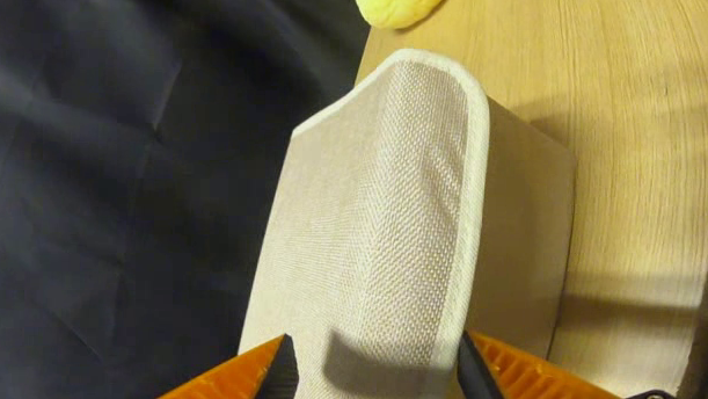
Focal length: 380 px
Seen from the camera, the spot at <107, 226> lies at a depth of 77.8 cm.
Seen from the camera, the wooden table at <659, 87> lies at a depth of 21.5 cm.
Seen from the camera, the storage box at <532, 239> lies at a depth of 21.7 cm.
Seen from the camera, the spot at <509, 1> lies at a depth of 38.0 cm.
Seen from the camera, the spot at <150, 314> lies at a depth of 81.6 cm.
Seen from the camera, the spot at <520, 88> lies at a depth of 34.9 cm.
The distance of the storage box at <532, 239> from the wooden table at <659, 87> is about 18.2 cm.
